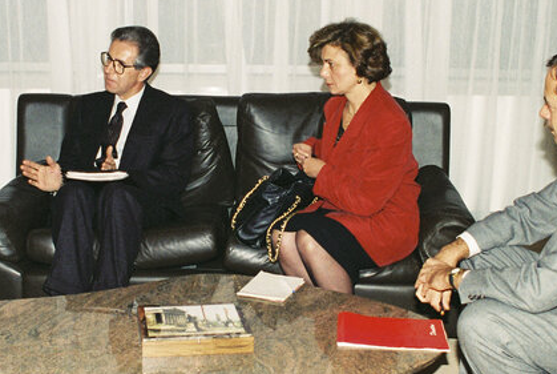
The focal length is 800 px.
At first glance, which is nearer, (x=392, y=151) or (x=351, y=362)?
(x=351, y=362)

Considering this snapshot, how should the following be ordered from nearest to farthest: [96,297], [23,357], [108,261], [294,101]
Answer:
[23,357]
[96,297]
[108,261]
[294,101]

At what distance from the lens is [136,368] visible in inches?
76.3

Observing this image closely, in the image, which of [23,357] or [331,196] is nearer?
[23,357]

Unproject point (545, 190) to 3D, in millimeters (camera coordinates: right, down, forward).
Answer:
(819, 13, 2499)

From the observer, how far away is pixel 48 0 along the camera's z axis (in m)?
4.05

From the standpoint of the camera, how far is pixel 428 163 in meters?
3.53

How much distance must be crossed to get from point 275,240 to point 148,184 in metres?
0.61

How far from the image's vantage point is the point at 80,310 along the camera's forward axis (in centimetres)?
229

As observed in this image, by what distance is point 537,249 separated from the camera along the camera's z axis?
3723 millimetres

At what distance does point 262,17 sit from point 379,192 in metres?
1.54

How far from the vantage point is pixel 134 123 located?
10.9ft

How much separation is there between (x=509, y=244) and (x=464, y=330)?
482mm

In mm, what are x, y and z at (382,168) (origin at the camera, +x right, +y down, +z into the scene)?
(379, -68, 2955)

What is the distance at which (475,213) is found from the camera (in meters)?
4.42

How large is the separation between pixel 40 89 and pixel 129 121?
107 centimetres

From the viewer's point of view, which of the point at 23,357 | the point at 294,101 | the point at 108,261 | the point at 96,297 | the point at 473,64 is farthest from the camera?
the point at 473,64

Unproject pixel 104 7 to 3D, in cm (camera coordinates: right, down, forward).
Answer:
(-90, -93, 408)

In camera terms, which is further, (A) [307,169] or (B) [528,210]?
(A) [307,169]

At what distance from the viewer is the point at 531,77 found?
4263 millimetres

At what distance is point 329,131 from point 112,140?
931 millimetres

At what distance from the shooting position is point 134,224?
3000 millimetres

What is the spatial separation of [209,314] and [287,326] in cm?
23
